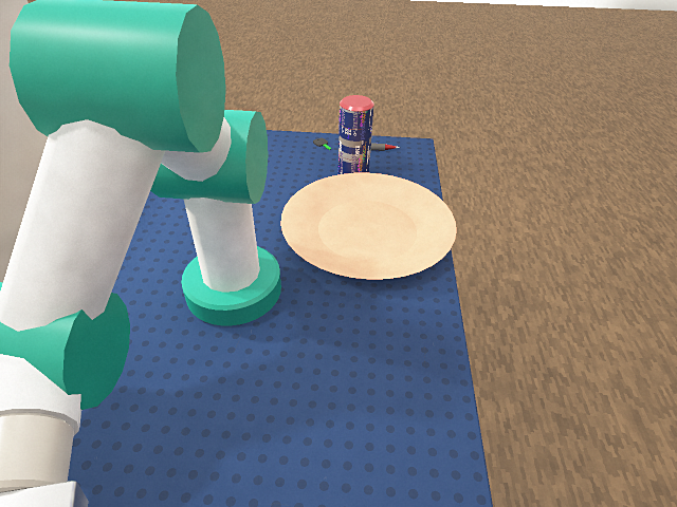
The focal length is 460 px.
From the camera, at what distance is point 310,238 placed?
2.160 ft

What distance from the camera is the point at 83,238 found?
30.5cm

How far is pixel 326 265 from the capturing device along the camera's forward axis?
60.1 centimetres

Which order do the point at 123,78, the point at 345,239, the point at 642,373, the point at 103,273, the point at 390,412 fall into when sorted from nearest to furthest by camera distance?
1. the point at 123,78
2. the point at 103,273
3. the point at 390,412
4. the point at 345,239
5. the point at 642,373

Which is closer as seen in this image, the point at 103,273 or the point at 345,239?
the point at 103,273

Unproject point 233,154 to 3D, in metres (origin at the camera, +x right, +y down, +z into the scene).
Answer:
(-0.094, -0.088, 0.415)

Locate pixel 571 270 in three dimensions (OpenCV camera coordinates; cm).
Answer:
(83.0, 6.2, 165.1)

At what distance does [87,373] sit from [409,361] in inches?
12.45

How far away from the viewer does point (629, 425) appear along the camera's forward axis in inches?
47.60

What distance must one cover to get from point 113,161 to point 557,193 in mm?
2060

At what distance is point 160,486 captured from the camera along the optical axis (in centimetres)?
40.9

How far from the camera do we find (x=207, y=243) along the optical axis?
0.493m

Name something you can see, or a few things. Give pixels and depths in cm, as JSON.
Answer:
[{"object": "can", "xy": [354, 134], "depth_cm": 72.2}, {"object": "plate", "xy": [368, 226], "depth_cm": 68.9}]

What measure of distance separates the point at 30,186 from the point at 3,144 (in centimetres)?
9.2

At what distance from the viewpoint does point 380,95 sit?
279.1cm

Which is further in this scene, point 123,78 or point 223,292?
point 223,292

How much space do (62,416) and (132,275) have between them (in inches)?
12.41

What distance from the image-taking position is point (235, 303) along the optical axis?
527 millimetres
